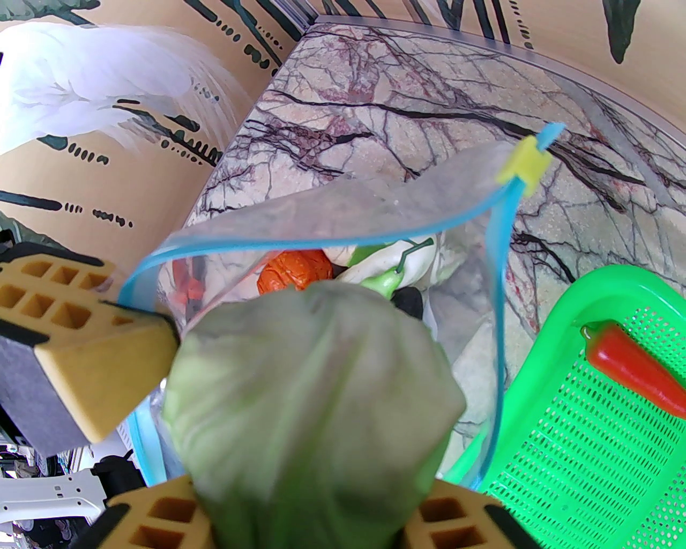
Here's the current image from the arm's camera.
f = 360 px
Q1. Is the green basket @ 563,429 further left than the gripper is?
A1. No

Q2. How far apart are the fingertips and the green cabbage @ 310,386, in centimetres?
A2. 3.7cm from the fingertips.

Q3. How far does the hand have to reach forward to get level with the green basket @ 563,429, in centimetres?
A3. Around 8.4cm to go.

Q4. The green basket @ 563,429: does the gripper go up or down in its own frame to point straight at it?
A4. The gripper should go down.

